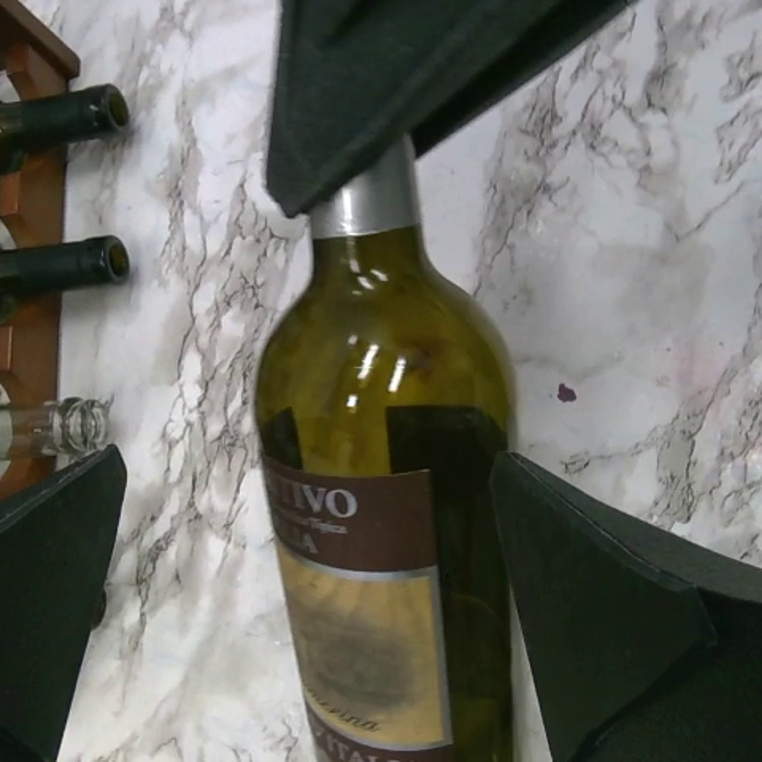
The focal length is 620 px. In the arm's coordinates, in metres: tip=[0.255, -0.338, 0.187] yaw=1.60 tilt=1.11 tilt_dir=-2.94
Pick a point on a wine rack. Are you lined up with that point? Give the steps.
Wine rack: pixel (15, 43)
Spot straight below the gripper: (311, 468)
Gap right in the picture ≈ -0.243 m
Gap up in the picture ≈ 0.280 m
Picture right, in the arm's axes = (cos(yaw), sin(yaw)) = (cos(1.60), sin(1.60)) = (-0.029, 1.000)
Picture up, in the arm's axes = (-sin(yaw), cos(yaw)) = (-1.000, -0.029)
Move = gap right × picture right + gap up × picture up = -0.243 × (-0.029, 1.000) + 0.280 × (-1.000, -0.029) = (-0.273, -0.251) m
New position = tip + move = (0.255, -0.338) + (-0.273, -0.251) = (-0.018, -0.589) m
Distance to move = √((-0.273)² + (-0.251)²) = 0.371 m
Lined up (within 0.02 m)? 0.371 ≥ 0.02, so no
